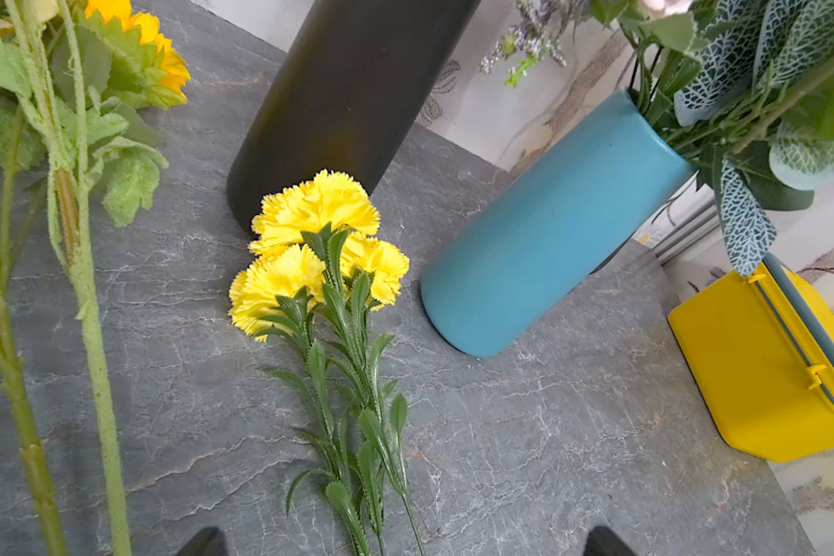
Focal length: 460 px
In this image, is the teal vase narrower than 17 centimeters?

Yes.

What is the length of the teal vase at its widest or tallest, whichever is longer?

19.9 centimeters.

Does the yellow box or the teal vase sit farther from the camera?

The yellow box.

